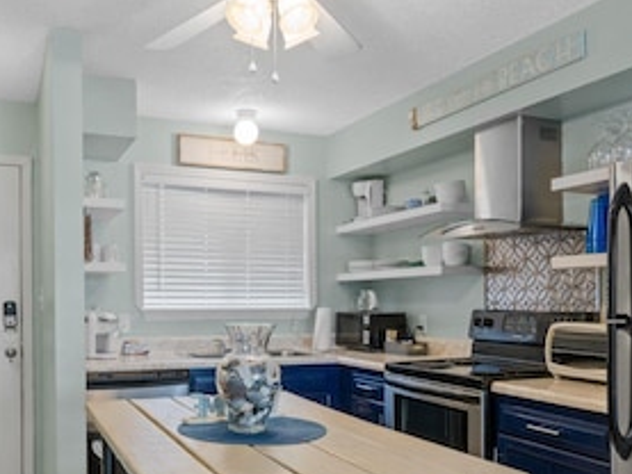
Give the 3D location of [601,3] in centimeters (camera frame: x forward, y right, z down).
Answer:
(297, 112, -92)

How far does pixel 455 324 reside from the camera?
4.30 m

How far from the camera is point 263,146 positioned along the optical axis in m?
4.99

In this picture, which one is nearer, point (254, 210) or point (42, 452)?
point (42, 452)

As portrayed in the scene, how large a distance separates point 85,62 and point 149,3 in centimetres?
85

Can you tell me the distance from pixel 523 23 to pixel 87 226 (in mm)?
2556

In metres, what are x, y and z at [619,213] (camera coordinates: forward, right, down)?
(2.31, 0.96, -0.07)

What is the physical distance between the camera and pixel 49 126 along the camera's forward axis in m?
3.26

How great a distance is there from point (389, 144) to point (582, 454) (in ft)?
7.81

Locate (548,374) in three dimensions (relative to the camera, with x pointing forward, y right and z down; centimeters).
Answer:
(324, 106, 65)

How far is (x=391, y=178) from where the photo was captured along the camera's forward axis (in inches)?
200

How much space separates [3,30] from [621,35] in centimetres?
262

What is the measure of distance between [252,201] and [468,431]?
2481 millimetres

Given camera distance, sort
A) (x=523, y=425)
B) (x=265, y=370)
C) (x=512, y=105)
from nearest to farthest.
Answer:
(x=265, y=370), (x=523, y=425), (x=512, y=105)

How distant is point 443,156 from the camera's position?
4436mm

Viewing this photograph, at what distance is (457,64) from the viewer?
3.72 metres

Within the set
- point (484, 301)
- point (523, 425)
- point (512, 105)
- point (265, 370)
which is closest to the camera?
point (265, 370)

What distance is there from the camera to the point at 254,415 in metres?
1.79

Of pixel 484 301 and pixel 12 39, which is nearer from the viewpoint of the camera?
pixel 12 39

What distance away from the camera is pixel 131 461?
147 cm

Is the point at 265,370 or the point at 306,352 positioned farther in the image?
the point at 306,352

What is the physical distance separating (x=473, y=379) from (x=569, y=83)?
4.34 feet

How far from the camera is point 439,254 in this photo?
14.1 feet
